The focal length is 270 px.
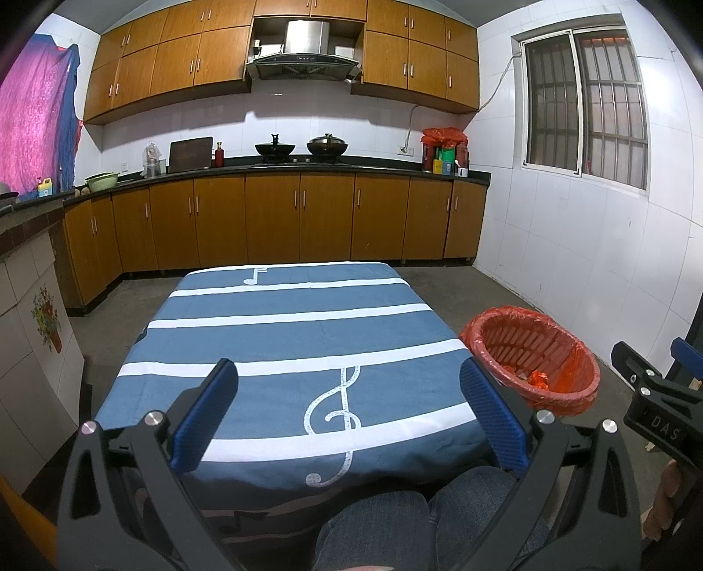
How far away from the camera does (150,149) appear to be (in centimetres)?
156.2

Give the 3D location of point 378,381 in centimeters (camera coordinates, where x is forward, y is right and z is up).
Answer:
(33.6, 3.7, -12.2)

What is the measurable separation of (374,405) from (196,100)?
2.642 meters

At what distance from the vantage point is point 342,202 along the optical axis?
183.0 cm

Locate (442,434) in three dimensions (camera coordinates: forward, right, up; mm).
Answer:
(260, 104, -166)

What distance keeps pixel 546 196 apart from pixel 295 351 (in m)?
1.888

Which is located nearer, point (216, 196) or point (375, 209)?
point (216, 196)

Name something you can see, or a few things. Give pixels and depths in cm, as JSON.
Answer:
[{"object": "table", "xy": [290, 334], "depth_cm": 42.2}, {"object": "basket", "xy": [533, 352], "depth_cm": 50.5}]

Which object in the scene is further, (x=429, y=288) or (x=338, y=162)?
(x=338, y=162)

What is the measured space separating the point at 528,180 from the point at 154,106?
10.372 ft

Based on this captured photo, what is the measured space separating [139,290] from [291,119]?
183.9 centimetres

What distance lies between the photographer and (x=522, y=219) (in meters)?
1.675

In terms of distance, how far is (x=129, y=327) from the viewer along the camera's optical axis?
1.151m

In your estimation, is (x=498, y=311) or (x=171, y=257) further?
(x=171, y=257)

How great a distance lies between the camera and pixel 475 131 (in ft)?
6.619

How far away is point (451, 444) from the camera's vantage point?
0.838 feet

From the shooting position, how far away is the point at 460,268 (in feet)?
7.358

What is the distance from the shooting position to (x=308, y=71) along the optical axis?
64.69 inches
